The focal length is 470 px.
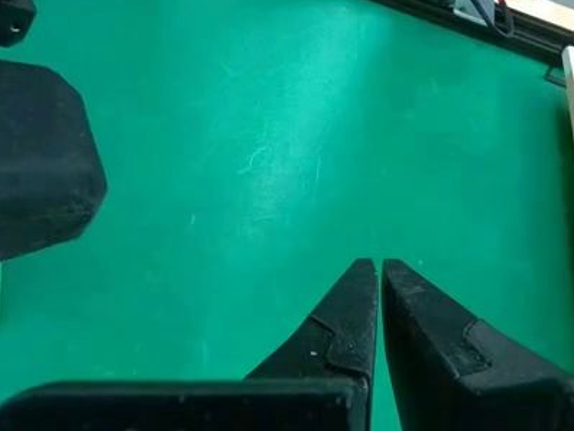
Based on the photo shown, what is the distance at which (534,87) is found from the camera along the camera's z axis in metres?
0.487

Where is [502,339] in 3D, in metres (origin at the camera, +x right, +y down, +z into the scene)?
(0.031, 0.018, 0.065)

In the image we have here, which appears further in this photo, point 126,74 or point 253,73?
point 253,73

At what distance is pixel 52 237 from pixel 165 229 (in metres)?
0.188

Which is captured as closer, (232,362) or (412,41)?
(232,362)

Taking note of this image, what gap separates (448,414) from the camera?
0.059 m

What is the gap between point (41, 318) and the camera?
10.75 inches

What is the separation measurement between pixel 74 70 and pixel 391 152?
0.265 meters

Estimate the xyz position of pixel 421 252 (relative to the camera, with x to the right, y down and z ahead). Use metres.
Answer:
(0.099, 0.027, 0.335)

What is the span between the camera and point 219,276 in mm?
302

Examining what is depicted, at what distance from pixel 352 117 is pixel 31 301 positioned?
0.274 m

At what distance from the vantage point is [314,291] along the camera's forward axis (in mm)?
305

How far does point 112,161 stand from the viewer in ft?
1.129

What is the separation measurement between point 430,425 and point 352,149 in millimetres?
333

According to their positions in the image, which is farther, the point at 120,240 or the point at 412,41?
the point at 412,41

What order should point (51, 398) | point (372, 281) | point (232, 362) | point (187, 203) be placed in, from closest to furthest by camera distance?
point (51, 398)
point (372, 281)
point (232, 362)
point (187, 203)

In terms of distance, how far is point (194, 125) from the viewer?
377 millimetres

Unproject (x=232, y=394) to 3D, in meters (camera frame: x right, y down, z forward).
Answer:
(-0.004, 0.013, 0.035)

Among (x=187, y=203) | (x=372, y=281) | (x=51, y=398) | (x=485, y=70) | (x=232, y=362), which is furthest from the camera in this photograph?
(x=485, y=70)

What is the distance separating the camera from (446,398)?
60 millimetres

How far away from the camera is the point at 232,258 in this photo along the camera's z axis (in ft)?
1.022

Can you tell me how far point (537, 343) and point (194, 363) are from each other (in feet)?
0.732

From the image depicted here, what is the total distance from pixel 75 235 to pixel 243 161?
0.766ft
